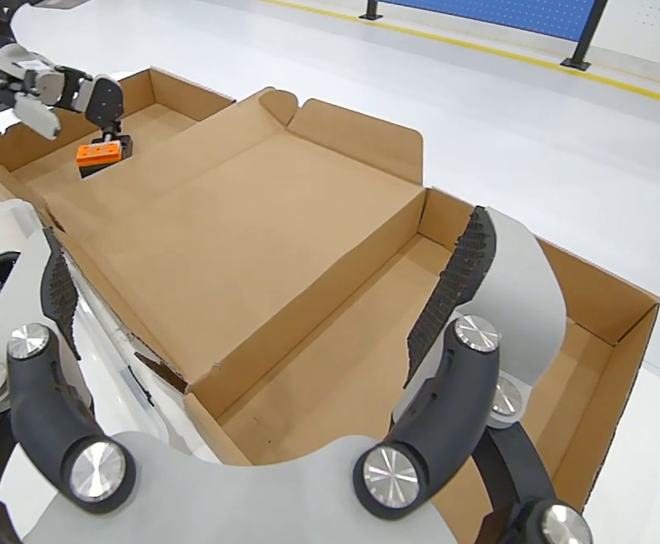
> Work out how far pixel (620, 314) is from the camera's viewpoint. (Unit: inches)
15.5 in
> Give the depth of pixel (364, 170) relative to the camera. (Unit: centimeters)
46.0 cm
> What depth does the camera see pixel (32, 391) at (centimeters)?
7.0 cm
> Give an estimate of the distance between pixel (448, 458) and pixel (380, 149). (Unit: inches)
16.5 in
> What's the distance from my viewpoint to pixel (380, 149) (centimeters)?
45.7 cm
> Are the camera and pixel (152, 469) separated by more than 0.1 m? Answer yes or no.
no
